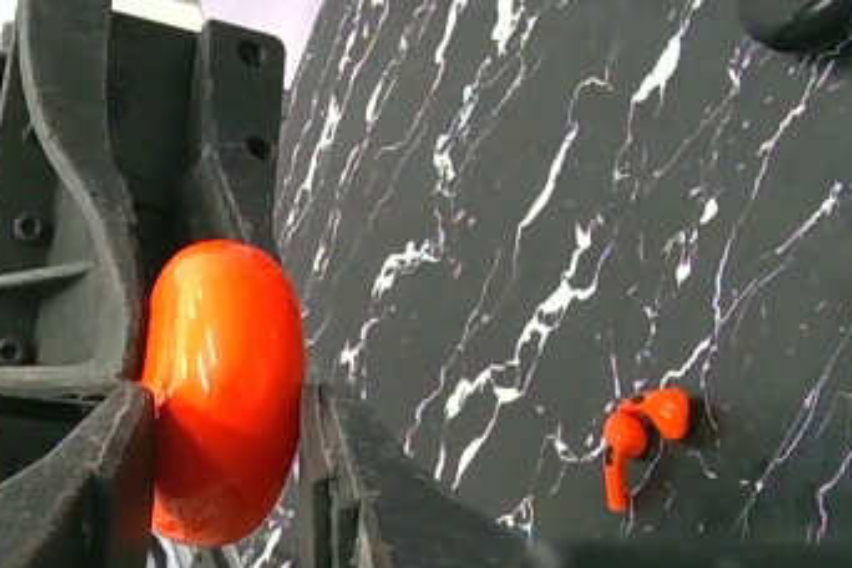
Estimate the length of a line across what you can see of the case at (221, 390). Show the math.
True size ≈ 4.7 cm
Edges: (221, 240), (221, 544)
Size in pixels = 544 − 240 = 304 px
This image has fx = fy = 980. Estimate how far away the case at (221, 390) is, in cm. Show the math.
Depth = focal length × true size ÷ size in pixels = 980 × 4.7 ÷ 304 = 15.2 cm
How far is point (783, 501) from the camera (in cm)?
27.9
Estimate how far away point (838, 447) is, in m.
0.268
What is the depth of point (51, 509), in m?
0.091
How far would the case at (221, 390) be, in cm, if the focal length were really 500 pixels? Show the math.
Depth = focal length × true size ÷ size in pixels = 500 × 4.7 ÷ 304 = 7.7 cm
